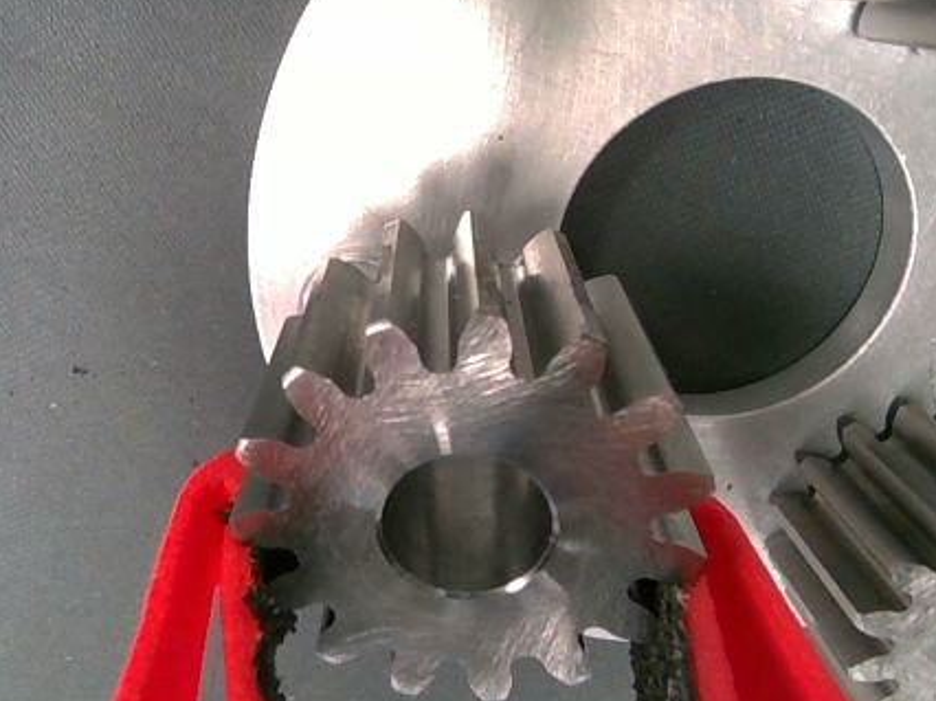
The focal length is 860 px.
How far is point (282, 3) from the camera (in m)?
0.113
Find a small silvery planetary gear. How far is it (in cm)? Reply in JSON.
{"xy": [471, 517], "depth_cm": 7.9}
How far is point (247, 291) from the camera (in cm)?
12.7
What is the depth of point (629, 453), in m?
0.072
